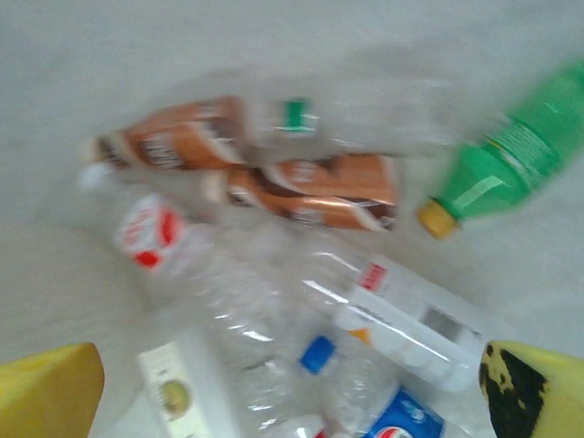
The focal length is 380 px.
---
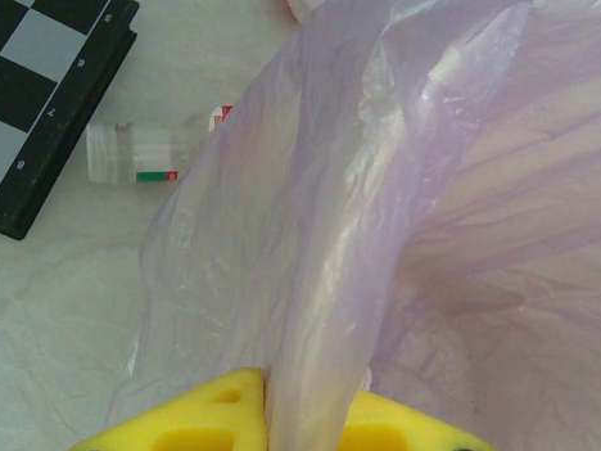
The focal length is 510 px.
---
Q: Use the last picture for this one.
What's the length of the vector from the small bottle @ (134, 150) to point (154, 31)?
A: 125 millimetres.
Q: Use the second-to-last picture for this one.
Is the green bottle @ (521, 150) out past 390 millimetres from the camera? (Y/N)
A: N.
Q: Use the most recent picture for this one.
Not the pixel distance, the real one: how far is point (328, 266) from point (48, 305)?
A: 311 millimetres.
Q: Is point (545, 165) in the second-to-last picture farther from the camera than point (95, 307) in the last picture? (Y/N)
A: N.
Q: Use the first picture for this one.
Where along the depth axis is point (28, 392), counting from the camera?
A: 68 millimetres.
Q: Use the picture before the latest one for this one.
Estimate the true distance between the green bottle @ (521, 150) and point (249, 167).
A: 201 millimetres.
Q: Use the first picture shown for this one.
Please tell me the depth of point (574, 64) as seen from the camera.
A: 309 millimetres.
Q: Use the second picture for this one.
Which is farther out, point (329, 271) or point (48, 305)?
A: Point (48, 305).
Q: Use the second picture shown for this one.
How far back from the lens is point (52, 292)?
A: 327 millimetres.
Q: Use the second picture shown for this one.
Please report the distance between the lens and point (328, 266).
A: 69 millimetres.
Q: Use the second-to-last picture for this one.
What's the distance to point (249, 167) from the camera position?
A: 320 millimetres.
